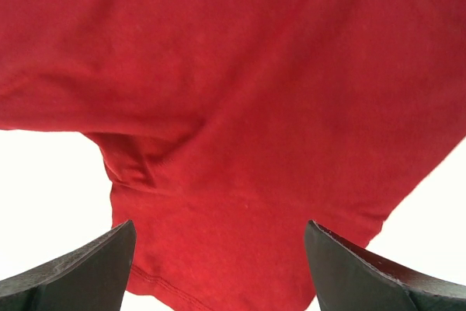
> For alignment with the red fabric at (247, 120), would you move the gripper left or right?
Right, I think.
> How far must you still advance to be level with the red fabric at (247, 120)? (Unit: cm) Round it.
10 centimetres along the approach axis.
